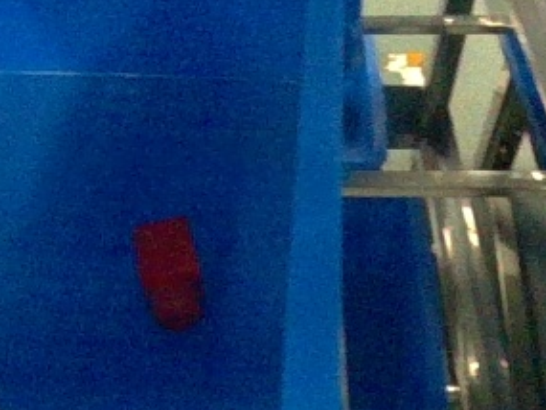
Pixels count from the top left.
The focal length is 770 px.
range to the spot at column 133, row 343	40.1cm
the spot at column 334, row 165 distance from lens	25.8cm
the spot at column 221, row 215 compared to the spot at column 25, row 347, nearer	The spot at column 25, row 347
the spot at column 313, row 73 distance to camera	29.5cm
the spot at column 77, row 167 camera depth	49.3cm
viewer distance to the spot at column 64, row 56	54.4cm
